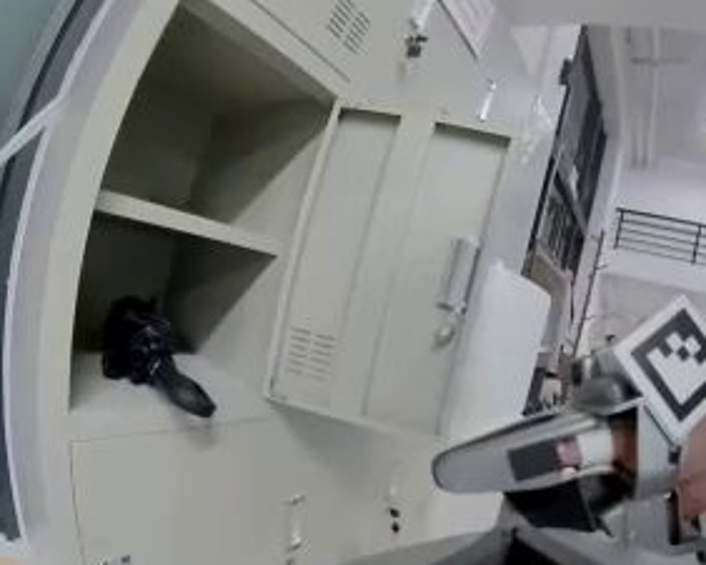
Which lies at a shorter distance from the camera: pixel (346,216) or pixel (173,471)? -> Pixel (173,471)
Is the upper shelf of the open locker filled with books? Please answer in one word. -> No
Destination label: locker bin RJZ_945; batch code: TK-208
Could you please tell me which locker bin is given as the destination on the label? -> Locker bin RJZ_945
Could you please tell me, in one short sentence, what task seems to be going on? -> The gripper seems to be putting an item into a locker or taking one out.
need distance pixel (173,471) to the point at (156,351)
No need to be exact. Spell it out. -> Fourteen centimetres
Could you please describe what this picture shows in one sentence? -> A grey metal locker stands open with a black object on its lower shelf, while part of a gripper with a black-and-white square marker is visible at the right.
